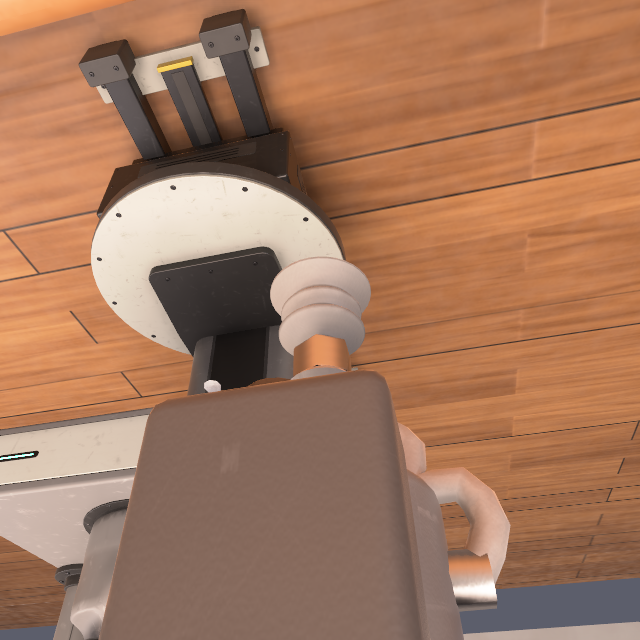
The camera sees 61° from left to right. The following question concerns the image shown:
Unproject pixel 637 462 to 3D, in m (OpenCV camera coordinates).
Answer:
(1.169, 0.525, 2.008)

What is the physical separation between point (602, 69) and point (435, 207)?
373mm

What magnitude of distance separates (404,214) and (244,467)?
1.132 m

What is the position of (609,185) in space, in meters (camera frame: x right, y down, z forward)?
(0.588, -0.273, 1.107)

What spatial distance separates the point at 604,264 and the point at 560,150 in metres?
0.358

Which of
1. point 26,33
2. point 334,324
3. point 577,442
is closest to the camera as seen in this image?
point 334,324

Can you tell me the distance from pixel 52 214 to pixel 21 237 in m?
0.107

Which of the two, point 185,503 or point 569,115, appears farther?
point 569,115

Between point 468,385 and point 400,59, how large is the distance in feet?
3.274

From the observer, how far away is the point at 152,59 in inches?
35.24

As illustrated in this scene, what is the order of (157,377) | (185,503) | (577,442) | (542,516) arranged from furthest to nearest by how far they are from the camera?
(542,516), (577,442), (157,377), (185,503)

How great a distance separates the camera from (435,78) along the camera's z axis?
93.8cm

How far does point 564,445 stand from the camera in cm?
190.4

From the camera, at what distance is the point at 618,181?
1.100 m

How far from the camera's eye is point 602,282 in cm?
131.2

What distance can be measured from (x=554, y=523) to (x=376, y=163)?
205.2cm

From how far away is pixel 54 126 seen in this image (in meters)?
0.992

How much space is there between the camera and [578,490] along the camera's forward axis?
7.146 ft

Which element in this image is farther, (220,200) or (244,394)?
(220,200)

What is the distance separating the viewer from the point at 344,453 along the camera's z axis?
0.195 ft

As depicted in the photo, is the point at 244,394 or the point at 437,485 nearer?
the point at 244,394

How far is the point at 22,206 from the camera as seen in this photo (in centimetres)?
112.0

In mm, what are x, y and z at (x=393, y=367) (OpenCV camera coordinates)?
(209, 135, 1550)
